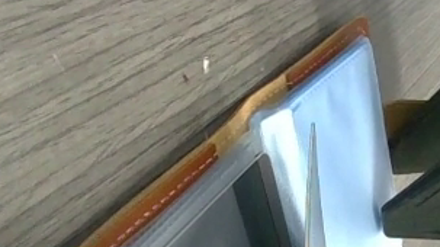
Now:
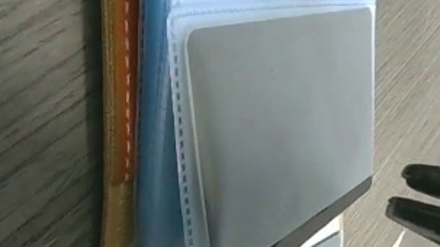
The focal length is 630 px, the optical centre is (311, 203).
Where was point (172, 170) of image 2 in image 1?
moved
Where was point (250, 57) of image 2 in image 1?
moved
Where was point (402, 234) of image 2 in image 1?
out of view
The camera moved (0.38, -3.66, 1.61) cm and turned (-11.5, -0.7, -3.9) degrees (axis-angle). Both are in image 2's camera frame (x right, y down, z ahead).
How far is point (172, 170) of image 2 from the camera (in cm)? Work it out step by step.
In image 1: it moved, so can't triangulate
Depth by eye ≈ 11.7 cm
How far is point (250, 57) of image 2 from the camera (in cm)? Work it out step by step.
In image 1: it moved, so can't triangulate
Depth by eye ≈ 12.8 cm
